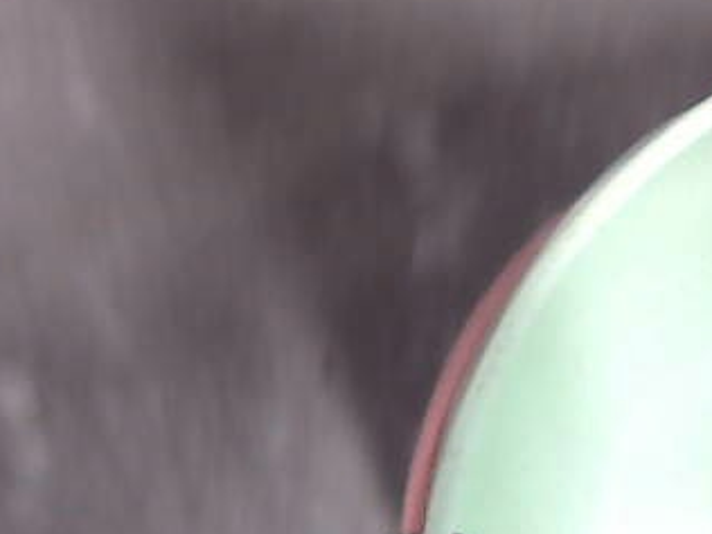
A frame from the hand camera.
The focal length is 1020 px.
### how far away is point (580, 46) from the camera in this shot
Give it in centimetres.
30.1 cm, roughly.

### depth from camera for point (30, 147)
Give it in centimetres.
29.9 cm from the camera.

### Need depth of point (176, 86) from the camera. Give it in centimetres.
The depth is 30.2 cm.

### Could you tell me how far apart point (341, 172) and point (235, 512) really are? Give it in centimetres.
~9.9 cm

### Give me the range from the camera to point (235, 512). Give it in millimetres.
268 mm from the camera.

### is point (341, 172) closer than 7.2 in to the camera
no

